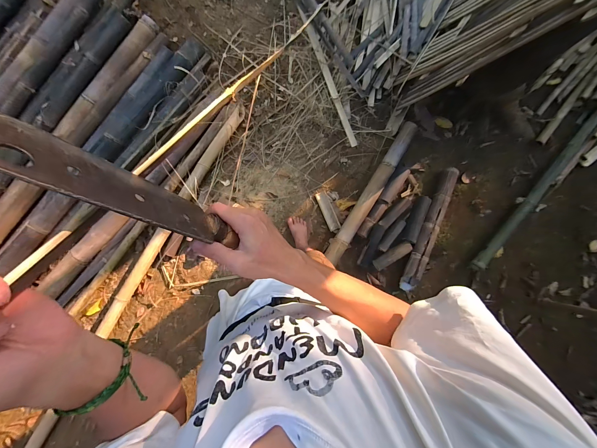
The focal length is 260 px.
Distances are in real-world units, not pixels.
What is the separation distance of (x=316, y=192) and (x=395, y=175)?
48.0cm

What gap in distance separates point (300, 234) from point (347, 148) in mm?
603

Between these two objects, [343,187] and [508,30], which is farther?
[343,187]

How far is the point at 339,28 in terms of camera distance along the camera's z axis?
1526 mm

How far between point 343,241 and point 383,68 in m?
1.035

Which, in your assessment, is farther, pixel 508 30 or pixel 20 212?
pixel 20 212

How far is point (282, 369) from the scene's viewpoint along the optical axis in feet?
0.898

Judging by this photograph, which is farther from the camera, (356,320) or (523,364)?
(356,320)

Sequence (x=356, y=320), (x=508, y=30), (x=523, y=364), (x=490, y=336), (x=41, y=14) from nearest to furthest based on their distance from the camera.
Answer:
(x=523, y=364) < (x=490, y=336) < (x=356, y=320) < (x=508, y=30) < (x=41, y=14)

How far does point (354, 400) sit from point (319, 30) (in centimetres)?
180.8

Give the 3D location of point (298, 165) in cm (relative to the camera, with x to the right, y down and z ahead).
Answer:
(0.0, -34.7, 152.0)

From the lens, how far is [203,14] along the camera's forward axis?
59.15 inches

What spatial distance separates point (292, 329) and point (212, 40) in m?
1.744

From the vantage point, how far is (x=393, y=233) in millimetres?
1512

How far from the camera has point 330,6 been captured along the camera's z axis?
1.541 meters

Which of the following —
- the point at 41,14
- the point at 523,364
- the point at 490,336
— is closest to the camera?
the point at 523,364

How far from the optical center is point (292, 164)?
4.961ft

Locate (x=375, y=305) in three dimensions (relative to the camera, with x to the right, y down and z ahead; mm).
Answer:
(109, 116, 366)

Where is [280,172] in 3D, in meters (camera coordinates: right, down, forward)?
(-0.107, -0.303, 1.499)

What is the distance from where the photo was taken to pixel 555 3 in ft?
2.764

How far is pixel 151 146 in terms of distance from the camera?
136.1cm

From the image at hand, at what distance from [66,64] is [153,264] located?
111.6 cm

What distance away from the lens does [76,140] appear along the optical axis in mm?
1341
